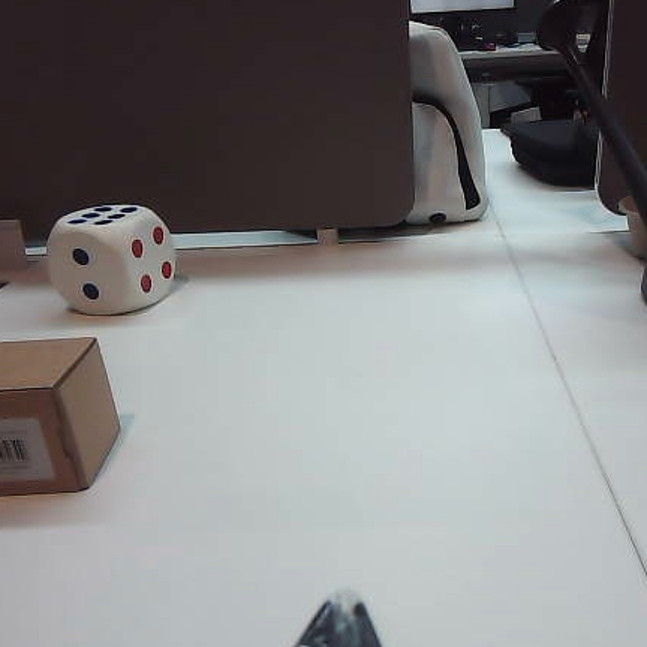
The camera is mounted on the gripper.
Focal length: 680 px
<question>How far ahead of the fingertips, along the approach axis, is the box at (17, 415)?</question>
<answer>224 millimetres</answer>
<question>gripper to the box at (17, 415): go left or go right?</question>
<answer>Left</answer>
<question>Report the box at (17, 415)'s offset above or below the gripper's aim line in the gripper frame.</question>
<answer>Down by 144 millimetres</answer>
